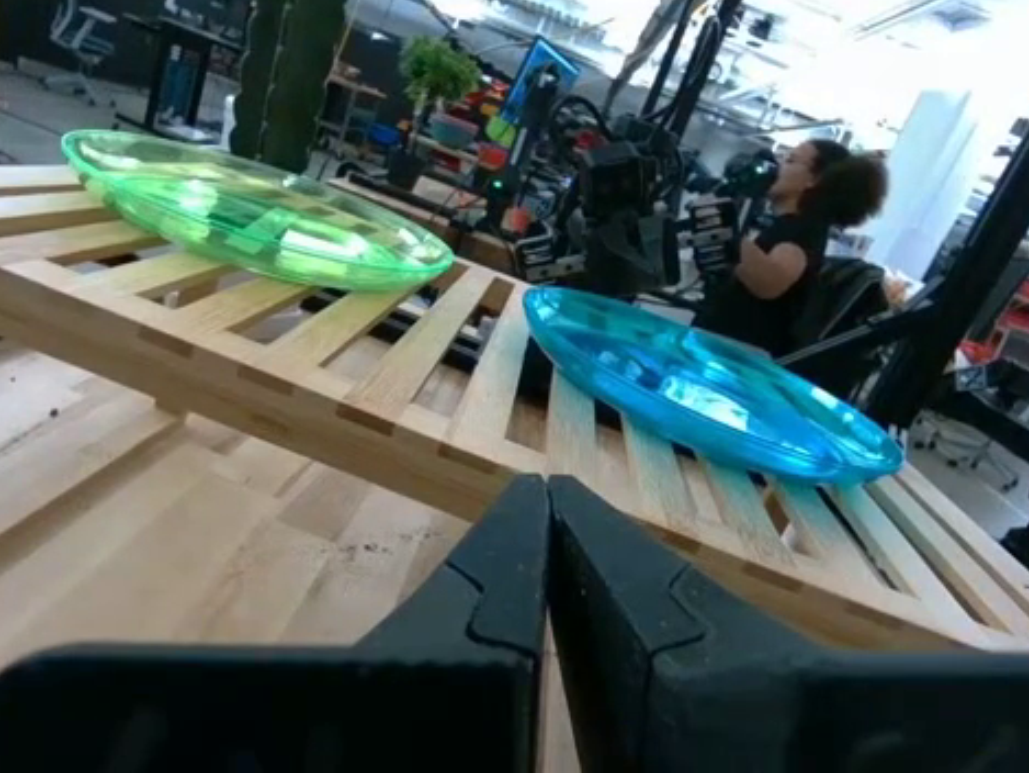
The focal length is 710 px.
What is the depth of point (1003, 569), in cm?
23.9
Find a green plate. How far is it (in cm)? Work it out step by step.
Position in the image: (295, 247)
Edges: (66, 157), (437, 274)
Size in the image = √((437 − 66)² + (274 − 157)²) = 389 px
Real size ≈ 14.6 cm
Distance from the camera = focal length × real size / size in the image = 710 × 14.6 / 389 = 26.6 cm
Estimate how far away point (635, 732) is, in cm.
6.3
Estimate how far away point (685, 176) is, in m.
0.63
